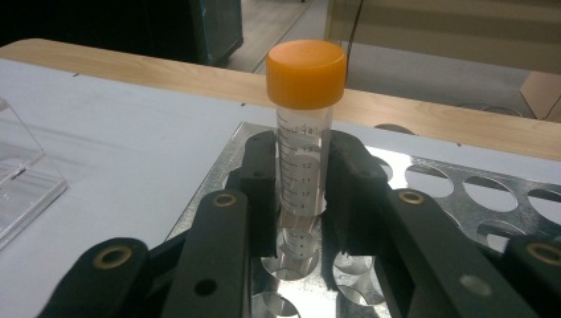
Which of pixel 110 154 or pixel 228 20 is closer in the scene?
pixel 110 154

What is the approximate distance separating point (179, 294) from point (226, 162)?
179 mm

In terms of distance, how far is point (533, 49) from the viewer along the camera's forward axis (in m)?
1.11

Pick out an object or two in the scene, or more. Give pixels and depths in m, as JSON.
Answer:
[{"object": "orange cap", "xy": [304, 77], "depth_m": 0.063}, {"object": "metal rack", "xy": [463, 192], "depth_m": 0.207}]

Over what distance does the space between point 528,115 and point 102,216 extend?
78.13 inches

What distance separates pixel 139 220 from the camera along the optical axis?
185 mm

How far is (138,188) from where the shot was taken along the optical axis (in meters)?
0.20

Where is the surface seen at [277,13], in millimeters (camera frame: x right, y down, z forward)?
(-29, -1355, 2685)

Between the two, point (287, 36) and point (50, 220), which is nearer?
point (50, 220)

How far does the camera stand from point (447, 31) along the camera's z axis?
116.7 centimetres

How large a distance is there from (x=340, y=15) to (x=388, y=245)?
4.506ft

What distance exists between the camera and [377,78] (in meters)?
1.80

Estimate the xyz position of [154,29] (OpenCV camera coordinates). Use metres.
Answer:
(-0.527, -0.539, 1.196)

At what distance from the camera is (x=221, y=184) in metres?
0.20

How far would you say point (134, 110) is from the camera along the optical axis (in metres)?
0.27

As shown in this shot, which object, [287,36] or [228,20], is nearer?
[228,20]

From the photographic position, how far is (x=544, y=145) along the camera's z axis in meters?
0.28

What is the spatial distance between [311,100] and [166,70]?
36.3 cm
